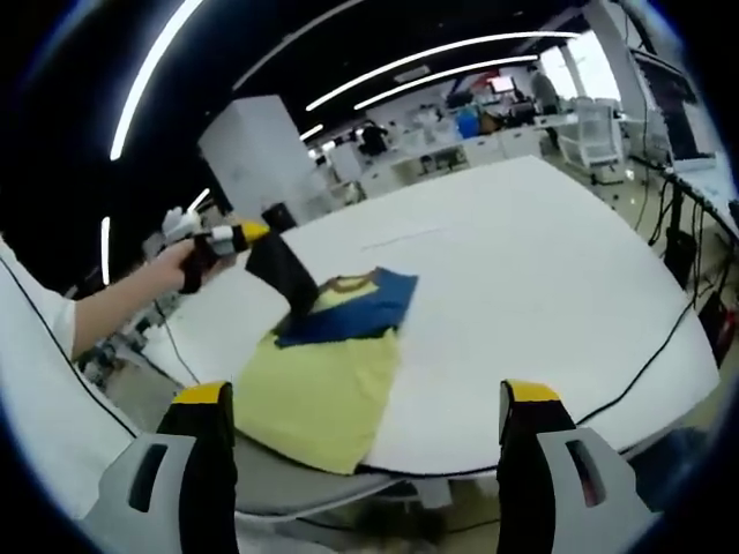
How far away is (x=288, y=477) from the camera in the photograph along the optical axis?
0.23m

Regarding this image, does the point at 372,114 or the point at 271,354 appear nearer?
the point at 271,354

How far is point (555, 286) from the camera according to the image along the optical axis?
298 mm

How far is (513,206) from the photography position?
558 mm

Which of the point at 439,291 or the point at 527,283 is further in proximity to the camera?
the point at 439,291

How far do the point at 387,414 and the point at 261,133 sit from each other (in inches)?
137.06

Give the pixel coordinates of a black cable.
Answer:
(654, 357)

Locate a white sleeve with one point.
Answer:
(29,334)

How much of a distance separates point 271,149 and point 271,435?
3.35 m

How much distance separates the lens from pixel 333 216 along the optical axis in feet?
4.43

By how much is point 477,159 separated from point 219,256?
2385mm

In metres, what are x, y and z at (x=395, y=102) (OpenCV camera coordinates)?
(0.855, -4.992, 5.642)

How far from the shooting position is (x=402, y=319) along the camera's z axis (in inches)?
16.07

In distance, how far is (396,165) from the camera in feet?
8.26

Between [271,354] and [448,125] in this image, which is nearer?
[271,354]

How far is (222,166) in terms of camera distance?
2.88 metres

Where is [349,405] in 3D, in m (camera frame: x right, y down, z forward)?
(-0.022, 0.178, 0.308)

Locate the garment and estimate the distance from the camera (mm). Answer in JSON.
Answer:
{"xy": [335, 369], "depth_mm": 378}

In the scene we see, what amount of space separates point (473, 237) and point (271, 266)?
43.5 cm

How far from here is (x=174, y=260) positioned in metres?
0.29
